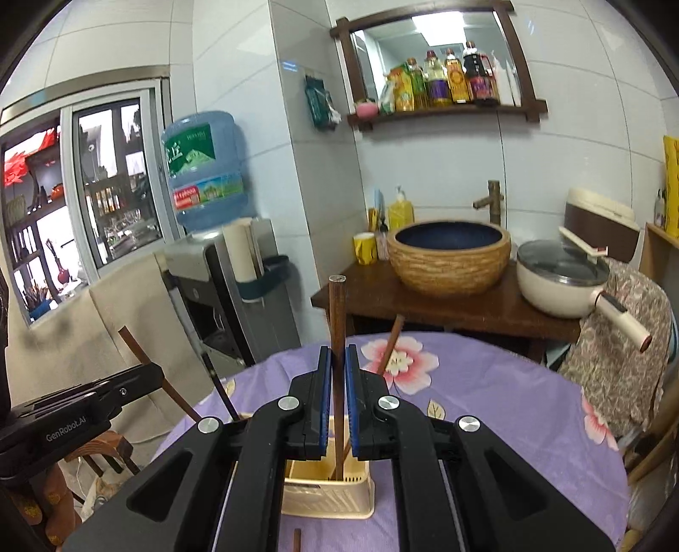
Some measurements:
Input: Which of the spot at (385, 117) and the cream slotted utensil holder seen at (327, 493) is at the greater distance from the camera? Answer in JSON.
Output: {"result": "spot at (385, 117)"}
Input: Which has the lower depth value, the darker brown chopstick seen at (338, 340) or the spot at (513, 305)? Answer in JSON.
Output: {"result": "darker brown chopstick seen at (338, 340)"}
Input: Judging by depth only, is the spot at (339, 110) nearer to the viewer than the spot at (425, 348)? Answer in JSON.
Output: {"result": false}
